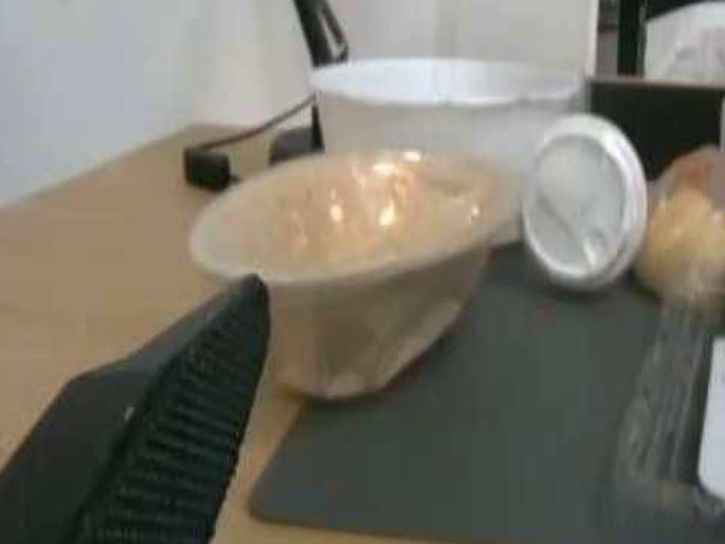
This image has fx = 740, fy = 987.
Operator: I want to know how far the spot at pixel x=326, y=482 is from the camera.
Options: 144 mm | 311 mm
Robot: 311 mm
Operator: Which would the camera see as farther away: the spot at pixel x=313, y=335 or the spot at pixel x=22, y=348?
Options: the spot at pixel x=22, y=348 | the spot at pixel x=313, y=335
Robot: the spot at pixel x=22, y=348
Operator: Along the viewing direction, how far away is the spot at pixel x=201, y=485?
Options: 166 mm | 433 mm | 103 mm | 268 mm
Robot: 103 mm
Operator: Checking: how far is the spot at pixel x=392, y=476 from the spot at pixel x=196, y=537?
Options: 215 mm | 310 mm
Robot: 215 mm
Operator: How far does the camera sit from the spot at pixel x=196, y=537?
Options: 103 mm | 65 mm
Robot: 103 mm
